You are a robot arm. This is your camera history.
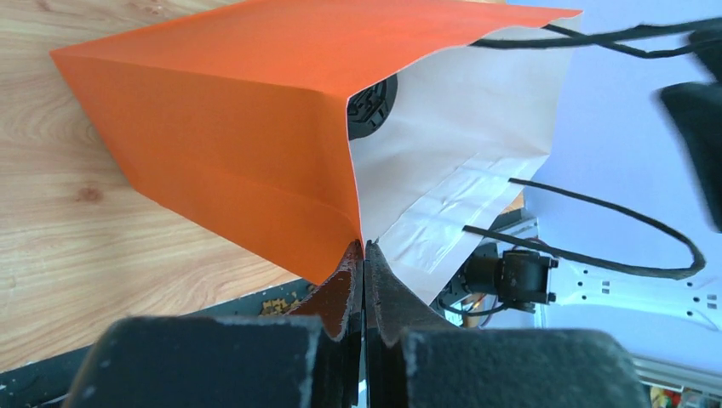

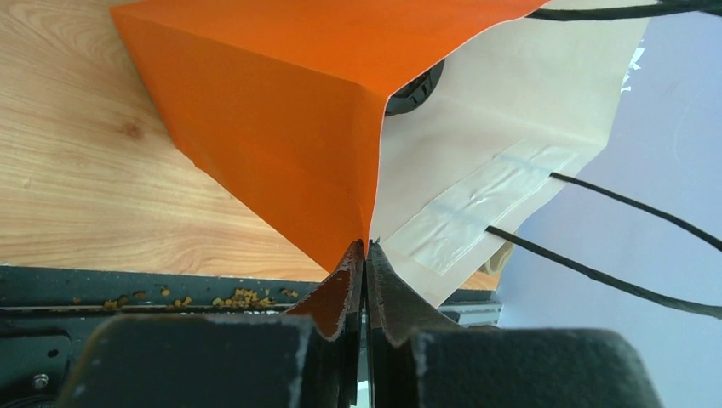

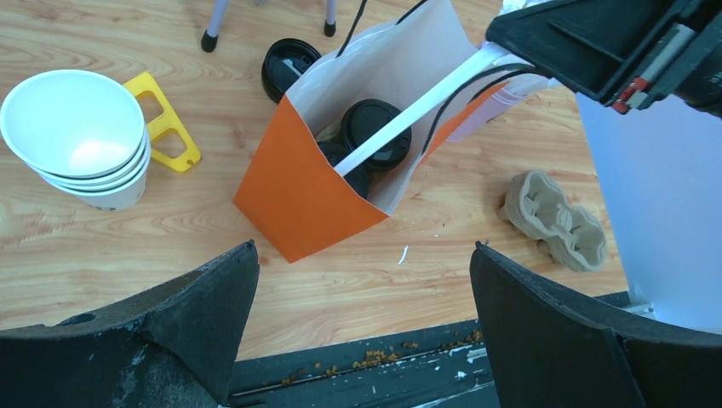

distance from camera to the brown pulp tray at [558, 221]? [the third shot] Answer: 629 mm
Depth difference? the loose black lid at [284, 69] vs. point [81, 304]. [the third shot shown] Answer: 140 mm
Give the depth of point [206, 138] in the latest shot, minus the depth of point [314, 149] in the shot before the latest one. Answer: 342 mm
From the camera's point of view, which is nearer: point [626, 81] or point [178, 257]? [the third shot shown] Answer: point [626, 81]
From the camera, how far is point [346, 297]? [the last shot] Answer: 504 mm
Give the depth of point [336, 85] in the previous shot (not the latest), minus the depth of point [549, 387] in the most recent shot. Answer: 27 mm
